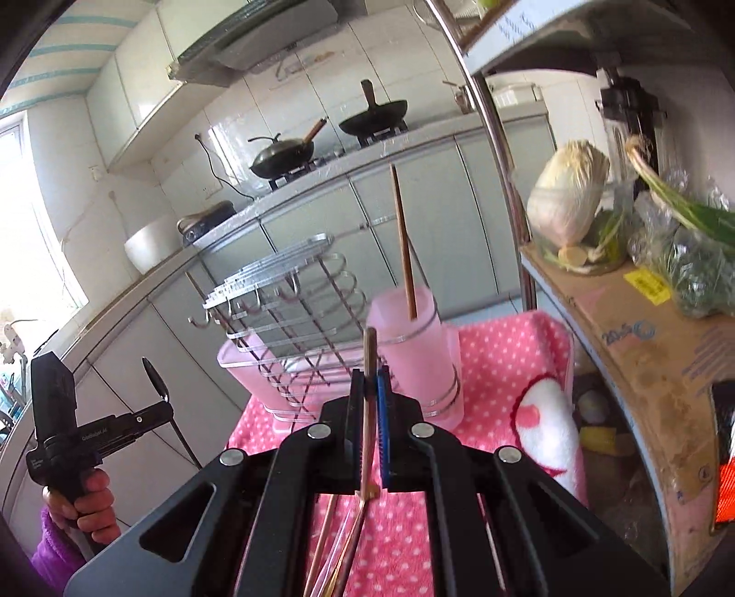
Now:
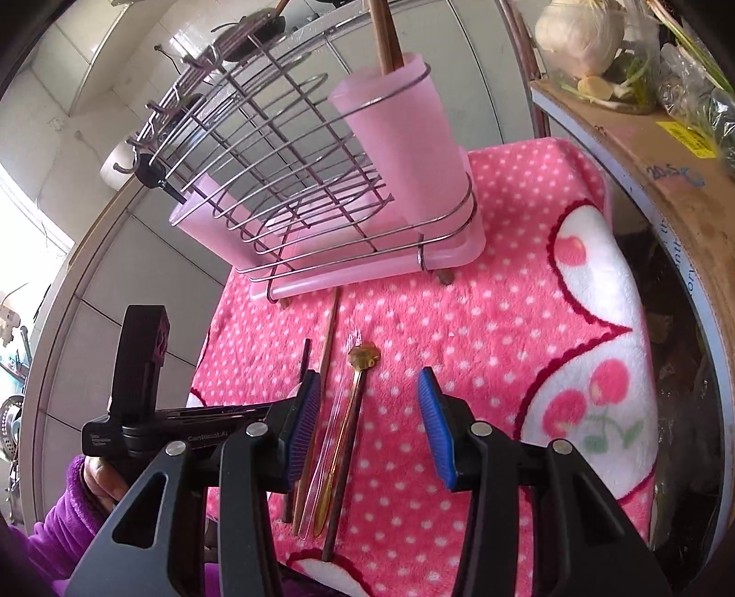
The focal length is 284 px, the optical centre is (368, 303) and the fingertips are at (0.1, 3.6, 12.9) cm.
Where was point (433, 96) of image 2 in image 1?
[438, 330]
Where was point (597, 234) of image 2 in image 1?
[551, 403]
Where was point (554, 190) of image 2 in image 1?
[523, 366]
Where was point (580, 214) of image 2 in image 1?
[540, 386]
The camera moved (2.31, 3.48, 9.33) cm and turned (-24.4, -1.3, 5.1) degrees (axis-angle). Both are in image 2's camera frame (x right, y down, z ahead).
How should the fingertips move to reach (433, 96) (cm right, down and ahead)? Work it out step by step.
Same point in image 1: (438, 330)
Lens distortion: too large to triangulate
Depth by eye: about 12.3 cm
Right of the camera: about 3.6 cm
Down from the camera: about -11.4 cm
Offset = (right, down, depth) - fingertips = (3.6, -11.4, 12.3) - (0.1, 3.6, 12.9) = (3.5, -15.0, -0.6) cm
Between the fingers? no
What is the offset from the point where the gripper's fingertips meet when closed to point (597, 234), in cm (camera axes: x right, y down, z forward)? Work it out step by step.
Same point in image 1: (551, 403)
Lens distortion: too large to triangulate
Depth by eye: about 16.7 cm
Right of the camera: about 18.4 cm
Down from the camera: about -5.5 cm
Offset = (right, down, depth) - fingertips = (18.4, -5.5, 16.7) - (0.1, 3.6, 12.9) = (18.3, -9.1, 3.8) cm
Between the fingers? no
